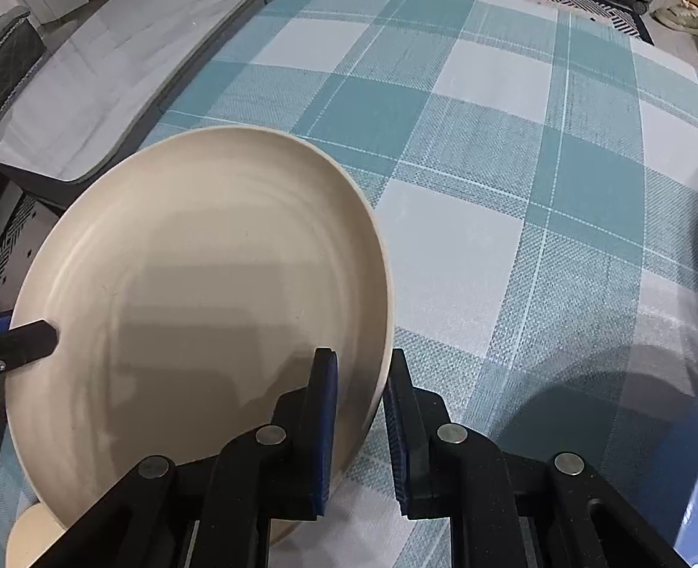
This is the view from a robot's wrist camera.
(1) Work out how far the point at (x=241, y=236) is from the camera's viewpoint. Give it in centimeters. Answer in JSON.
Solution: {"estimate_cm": 15.9}
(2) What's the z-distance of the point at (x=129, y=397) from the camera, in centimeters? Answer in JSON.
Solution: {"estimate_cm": 14.6}
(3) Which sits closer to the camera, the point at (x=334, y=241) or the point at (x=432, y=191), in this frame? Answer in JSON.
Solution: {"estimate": "point at (x=334, y=241)"}
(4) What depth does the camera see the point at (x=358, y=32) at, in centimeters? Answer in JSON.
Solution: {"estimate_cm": 25.6}
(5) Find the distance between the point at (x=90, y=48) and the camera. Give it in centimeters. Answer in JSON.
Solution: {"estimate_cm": 54.1}
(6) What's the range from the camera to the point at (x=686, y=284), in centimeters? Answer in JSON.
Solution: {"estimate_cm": 15.2}
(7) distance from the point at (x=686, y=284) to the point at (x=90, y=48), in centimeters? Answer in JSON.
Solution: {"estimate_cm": 95.2}
